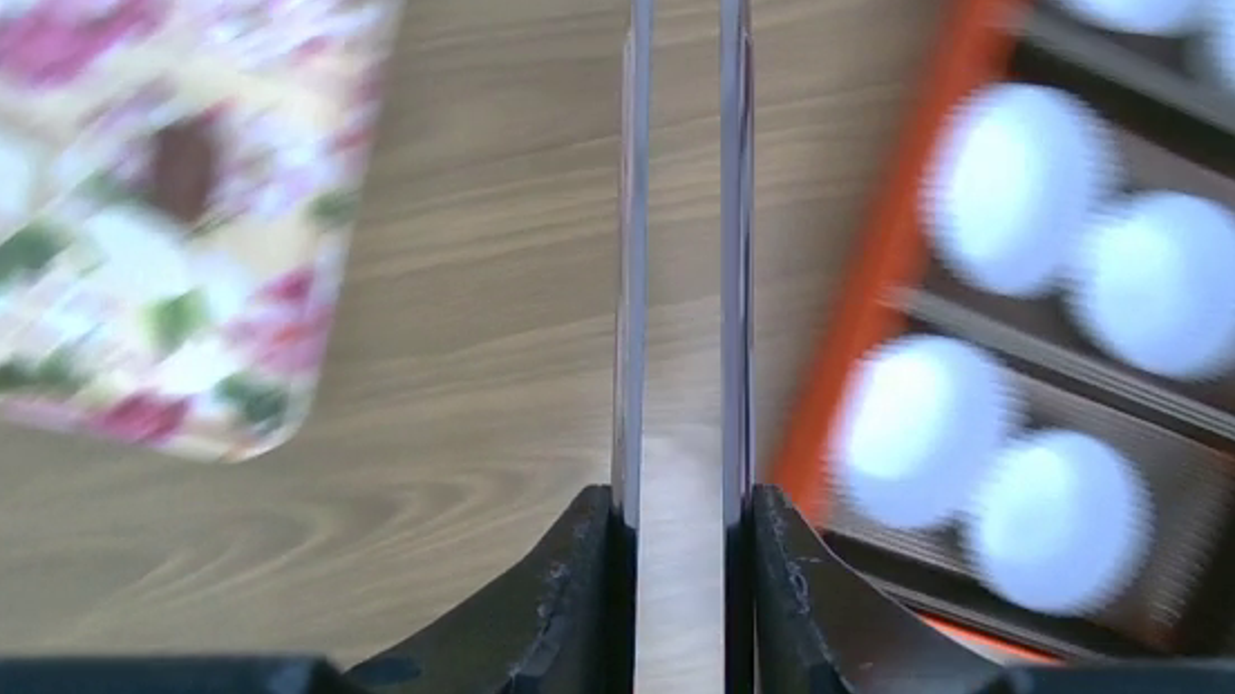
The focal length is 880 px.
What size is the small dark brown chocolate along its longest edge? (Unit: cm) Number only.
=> 4
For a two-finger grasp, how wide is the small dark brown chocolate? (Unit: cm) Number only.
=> 2
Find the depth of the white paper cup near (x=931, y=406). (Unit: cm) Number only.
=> 32
